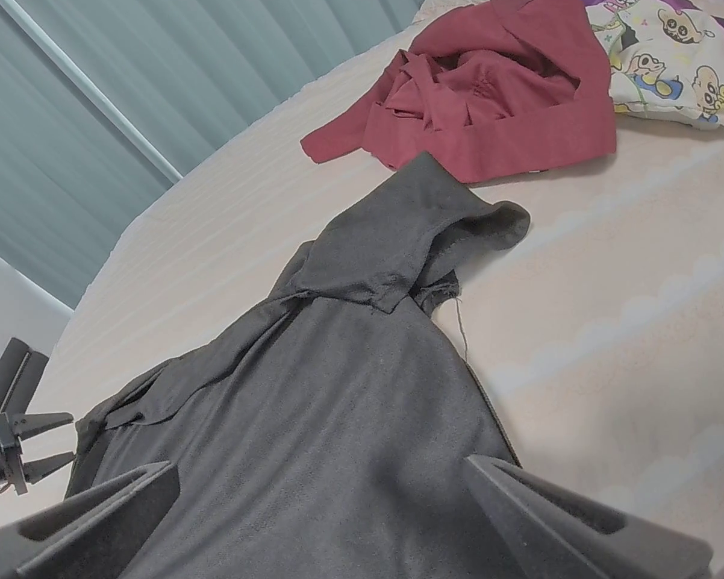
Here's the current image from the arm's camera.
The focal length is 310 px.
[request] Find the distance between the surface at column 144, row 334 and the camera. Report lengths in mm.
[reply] Looks like 388 mm.
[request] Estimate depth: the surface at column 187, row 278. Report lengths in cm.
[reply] Depth: 42.7 cm.
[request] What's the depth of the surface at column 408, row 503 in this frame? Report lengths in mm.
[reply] Its depth is about 124 mm.
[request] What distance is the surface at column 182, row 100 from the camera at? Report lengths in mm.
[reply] Around 1180 mm.
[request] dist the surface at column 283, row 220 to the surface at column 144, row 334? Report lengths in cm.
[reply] It's about 27.0 cm.
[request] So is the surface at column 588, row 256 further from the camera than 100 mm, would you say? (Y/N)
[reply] Y
